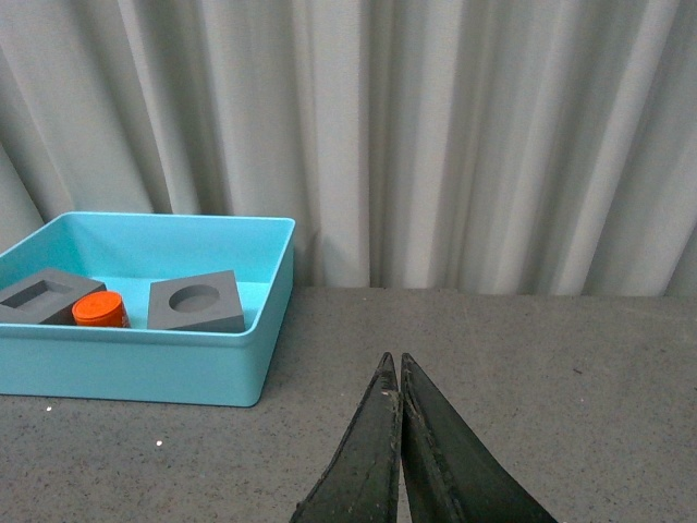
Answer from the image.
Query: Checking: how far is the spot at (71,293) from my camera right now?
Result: Around 45.6 centimetres.
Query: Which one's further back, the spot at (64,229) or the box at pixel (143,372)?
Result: The spot at (64,229).
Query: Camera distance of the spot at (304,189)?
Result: Around 59.4 centimetres.
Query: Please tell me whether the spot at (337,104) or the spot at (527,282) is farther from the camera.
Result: The spot at (527,282).
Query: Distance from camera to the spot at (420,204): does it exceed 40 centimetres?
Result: Yes.
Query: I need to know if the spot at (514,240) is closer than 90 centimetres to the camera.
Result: Yes.
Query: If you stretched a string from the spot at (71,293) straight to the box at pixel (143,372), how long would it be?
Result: Around 13.3 centimetres.
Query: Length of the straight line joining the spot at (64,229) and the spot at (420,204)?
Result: Around 47.7 centimetres.
